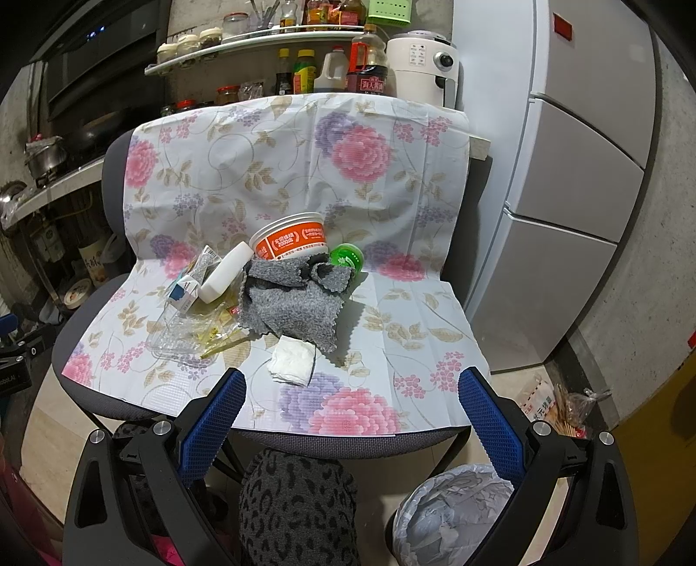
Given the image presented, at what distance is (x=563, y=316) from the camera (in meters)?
0.703

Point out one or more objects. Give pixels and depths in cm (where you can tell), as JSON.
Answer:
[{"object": "appliance", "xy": [420, 65]}, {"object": "orange noodle cup", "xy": [289, 241], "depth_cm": 41.2}, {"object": "crumpled tissue", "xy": [292, 361], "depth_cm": 34.7}, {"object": "white bottle", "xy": [226, 272], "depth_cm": 38.3}, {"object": "grey liner", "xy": [448, 510], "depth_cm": 45.6}, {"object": "grey rag", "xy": [292, 304], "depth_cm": 36.1}]

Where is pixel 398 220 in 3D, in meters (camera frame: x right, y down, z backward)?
(0.095, -0.150, -0.510)

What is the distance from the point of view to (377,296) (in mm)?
493

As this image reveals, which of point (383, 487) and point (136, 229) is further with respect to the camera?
point (383, 487)

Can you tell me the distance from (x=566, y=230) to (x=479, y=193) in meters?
0.251

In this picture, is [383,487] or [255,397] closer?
[255,397]

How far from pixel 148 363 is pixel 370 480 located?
0.603m

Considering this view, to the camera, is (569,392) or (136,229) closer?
(136,229)

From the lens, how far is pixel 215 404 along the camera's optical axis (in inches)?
3.20

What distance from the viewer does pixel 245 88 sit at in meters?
0.647

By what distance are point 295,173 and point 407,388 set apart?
414mm

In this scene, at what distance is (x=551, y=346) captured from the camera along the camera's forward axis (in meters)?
0.819

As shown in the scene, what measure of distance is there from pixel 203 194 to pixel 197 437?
517 millimetres

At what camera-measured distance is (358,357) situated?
37.7cm

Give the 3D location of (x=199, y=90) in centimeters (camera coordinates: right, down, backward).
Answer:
(-55.7, -76.0, -65.2)

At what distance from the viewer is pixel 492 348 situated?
77.2 cm

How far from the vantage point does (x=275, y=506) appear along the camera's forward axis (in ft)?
0.791
